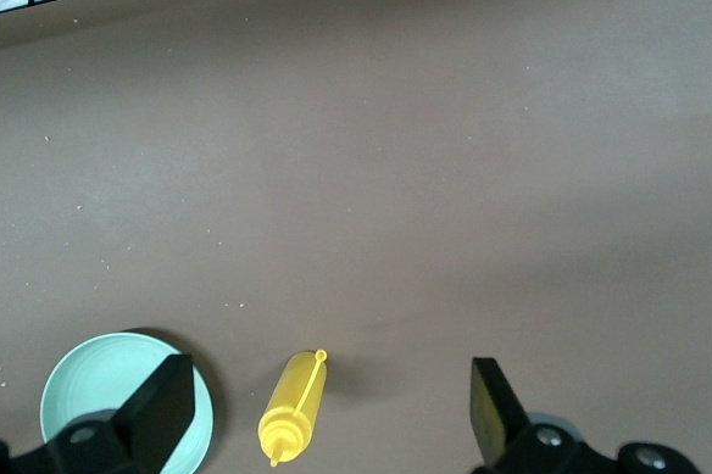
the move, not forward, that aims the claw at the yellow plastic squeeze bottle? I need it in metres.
Left 0.059 m / down 0.168 m.
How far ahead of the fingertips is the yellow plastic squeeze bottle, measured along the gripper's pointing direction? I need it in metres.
About 0.223 m.
